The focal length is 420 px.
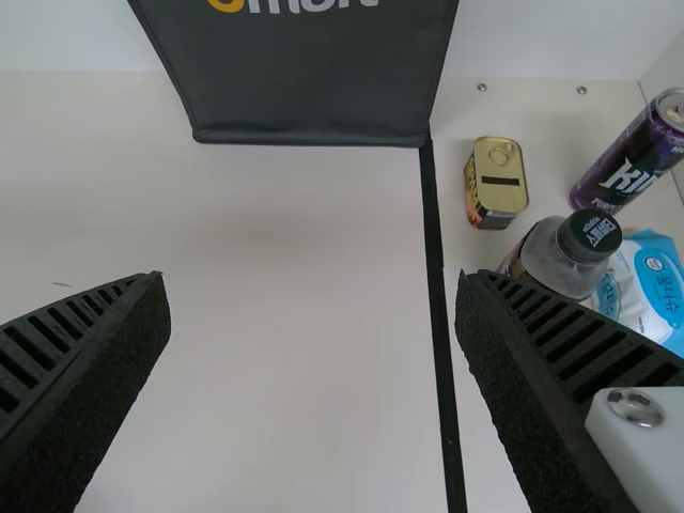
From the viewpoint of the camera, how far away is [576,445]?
0.061 metres

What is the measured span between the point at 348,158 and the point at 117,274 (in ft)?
1.002

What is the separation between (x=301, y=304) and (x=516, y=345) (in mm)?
383

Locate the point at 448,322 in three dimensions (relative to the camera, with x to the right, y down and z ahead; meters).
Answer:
(0.113, 0.071, 0.449)

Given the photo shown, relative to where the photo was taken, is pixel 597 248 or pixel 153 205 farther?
pixel 153 205

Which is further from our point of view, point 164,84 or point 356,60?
point 164,84

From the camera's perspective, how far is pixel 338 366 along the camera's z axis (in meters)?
0.428

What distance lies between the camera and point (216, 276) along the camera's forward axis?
0.467 m

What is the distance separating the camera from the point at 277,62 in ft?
1.434

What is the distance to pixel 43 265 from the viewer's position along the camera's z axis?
1.541 ft

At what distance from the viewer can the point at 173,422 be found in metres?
0.404

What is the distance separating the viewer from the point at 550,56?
56.8 centimetres

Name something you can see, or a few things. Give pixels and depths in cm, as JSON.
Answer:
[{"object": "white-blue pack", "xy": [650, 289], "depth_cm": 41.3}, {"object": "dark-capped jar", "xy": [566, 258], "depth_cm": 31.9}, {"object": "purple can", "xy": [631, 160], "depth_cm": 41.7}]

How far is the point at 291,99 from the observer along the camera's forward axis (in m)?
0.483

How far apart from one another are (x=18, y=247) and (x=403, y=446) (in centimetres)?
47.9

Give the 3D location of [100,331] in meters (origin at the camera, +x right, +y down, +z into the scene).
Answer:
(-0.049, 0.015, 0.084)

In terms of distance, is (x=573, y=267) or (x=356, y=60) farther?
(x=356, y=60)

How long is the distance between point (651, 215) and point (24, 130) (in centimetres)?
80.8
